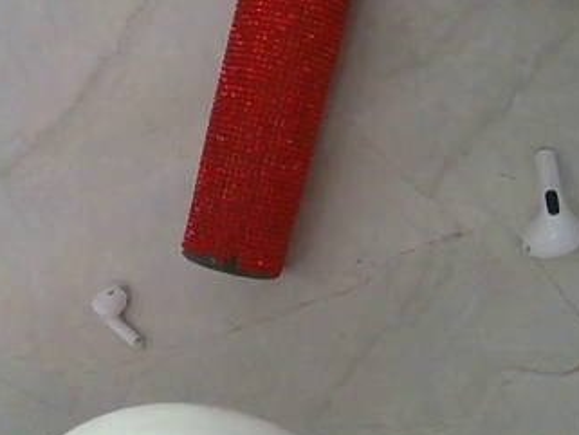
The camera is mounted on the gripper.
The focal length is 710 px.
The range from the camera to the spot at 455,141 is 24.8 centimeters.
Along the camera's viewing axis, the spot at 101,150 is 34.3 centimeters out.
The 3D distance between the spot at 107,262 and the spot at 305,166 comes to 12.5 centimeters.
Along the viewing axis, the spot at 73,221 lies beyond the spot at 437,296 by 10.5 centimeters.
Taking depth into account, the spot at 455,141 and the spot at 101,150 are 17.5 centimeters apart.
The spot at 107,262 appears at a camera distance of 33.4 centimeters.
